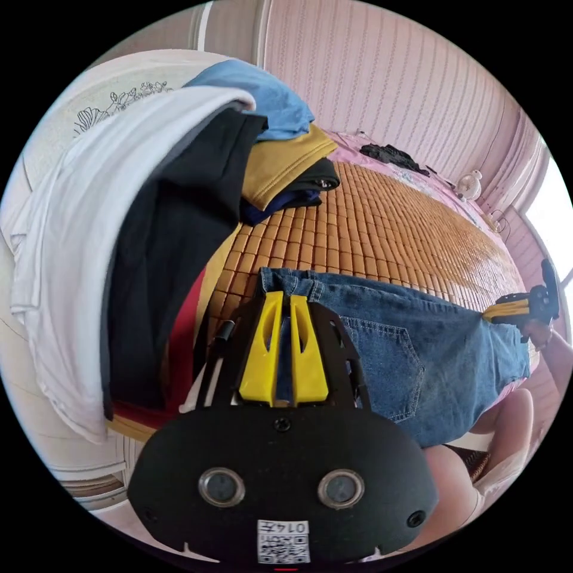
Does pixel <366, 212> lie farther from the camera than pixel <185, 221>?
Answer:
yes
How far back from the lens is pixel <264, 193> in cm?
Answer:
Roughly 26.9 centimeters from the viewpoint.
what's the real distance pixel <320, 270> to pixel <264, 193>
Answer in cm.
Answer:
That's roughly 17.3 centimeters.
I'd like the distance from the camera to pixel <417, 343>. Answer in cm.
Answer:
Roughly 23.3 centimeters.
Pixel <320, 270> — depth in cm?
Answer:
It's about 30.8 centimeters away.
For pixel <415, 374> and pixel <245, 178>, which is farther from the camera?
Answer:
Pixel <245, 178> is further away.
